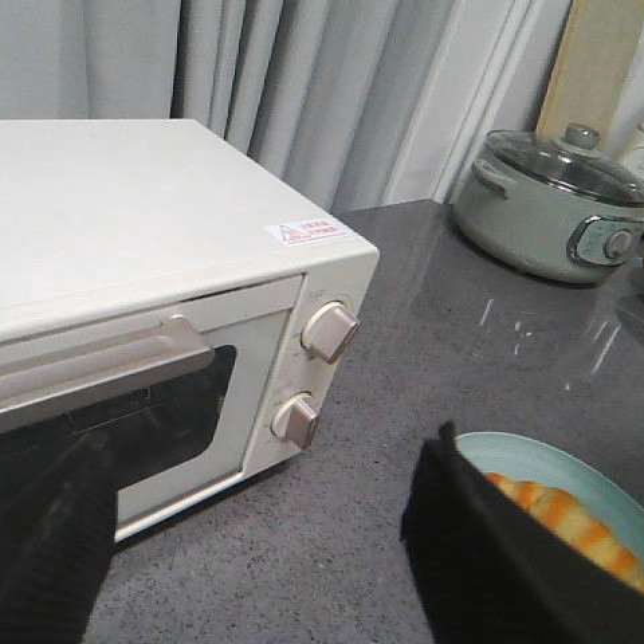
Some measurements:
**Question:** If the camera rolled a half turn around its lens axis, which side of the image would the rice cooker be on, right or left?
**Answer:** left

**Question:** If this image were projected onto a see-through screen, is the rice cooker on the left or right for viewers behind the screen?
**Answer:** left

